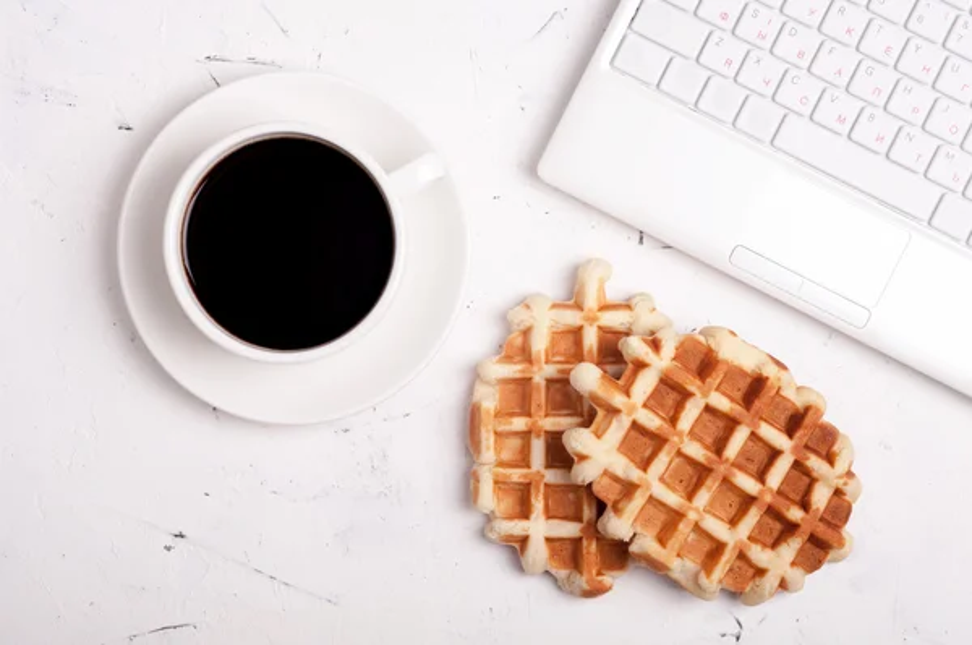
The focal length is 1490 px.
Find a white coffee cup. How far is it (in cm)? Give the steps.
Location: (331, 138)
Edge pixels: (169, 281), (444, 167)
Size in the image = √((444 − 169)² + (281 − 167)²) = 298 px
Physical size ≈ 11.3 cm
Distance = focal length × physical size / size in the image = 1490 × 11.3 / 298 = 56.5 cm
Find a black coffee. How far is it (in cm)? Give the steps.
Location: (289, 243)
Edge pixels: (284, 349), (292, 136)
Size in the image = √((292 − 284)² + (349 − 136)²) = 213 px
Physical size ≈ 8.3 cm
Distance = focal length × physical size / size in the image = 1490 × 8.3 / 213 = 58.1 cm
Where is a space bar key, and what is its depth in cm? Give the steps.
Location: (857, 167)
Edge pixels: (780, 128), (935, 205)
Size in the image = √((935 − 780)² + (205 − 128)²) = 173 px
Physical size ≈ 7.1 cm
Distance = focal length × physical size / size in the image = 1490 × 7.1 / 173 = 61.2 cm
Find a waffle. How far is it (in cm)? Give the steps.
Location: (538, 428)
Edge pixels: (535, 571), (587, 263)
Size in the image = √((587 − 535)² + (571 − 263)²) = 312 px
Physical size ≈ 13.3 cm
Distance = focal length × physical size / size in the image = 1490 × 13.3 / 312 = 63.5 cm
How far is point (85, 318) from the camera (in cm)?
64.2
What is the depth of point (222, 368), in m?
0.61
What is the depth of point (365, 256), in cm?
58.3
